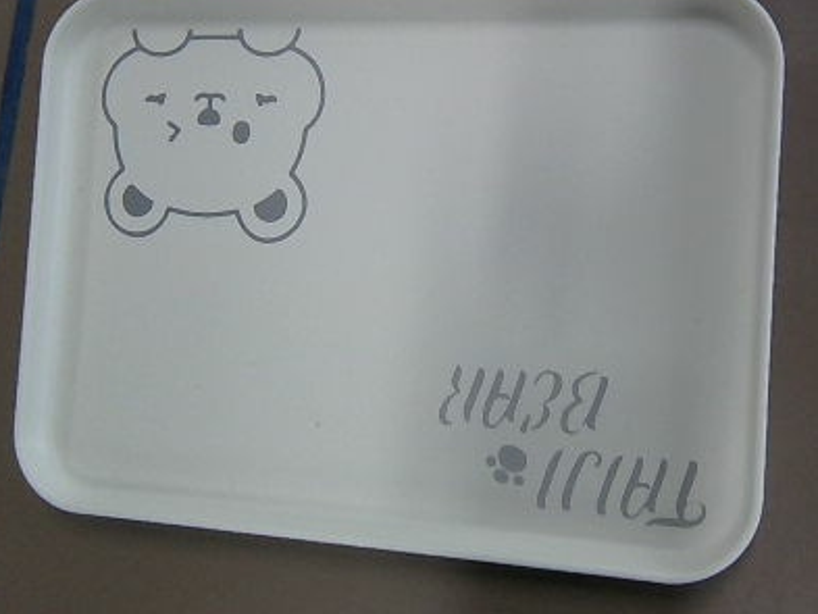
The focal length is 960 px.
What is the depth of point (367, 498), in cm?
38.4
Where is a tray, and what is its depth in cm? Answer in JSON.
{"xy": [402, 265], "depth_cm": 38.7}
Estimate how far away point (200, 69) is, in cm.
41.0
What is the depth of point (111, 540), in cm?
40.8
